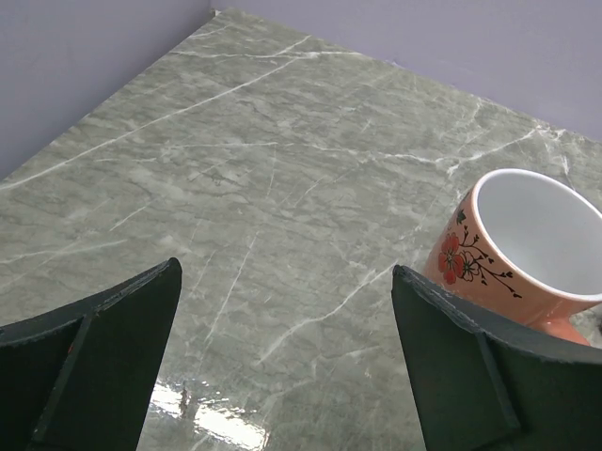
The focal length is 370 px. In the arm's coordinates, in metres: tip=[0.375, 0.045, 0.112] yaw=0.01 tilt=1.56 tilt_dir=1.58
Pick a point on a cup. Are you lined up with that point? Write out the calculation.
Cup: at (517, 251)
Spot straight below the gripper: (260, 355)
Error right in the picture ≈ 0.154 m
Error up in the picture ≈ 0.056 m
Picture right, in the arm's axes = (cos(yaw), sin(yaw)) = (cos(0.01), sin(0.01)) = (1.000, 0.010)
Picture up, in the arm's axes = (-sin(yaw), cos(yaw)) = (-0.010, 1.000)
Move = error right · picture right + error up · picture up = 0.154 · (1.000, 0.010) + 0.056 · (-0.010, 1.000) = (0.153, 0.058) m
New position = tip + move = (0.375, 0.045) + (0.153, 0.058) = (0.528, 0.103) m
Distance to move = √(0.153² + 0.058²) = 0.164 m
Lined up (within 0.02 m)? 0.164 ≥ 0.02, so no
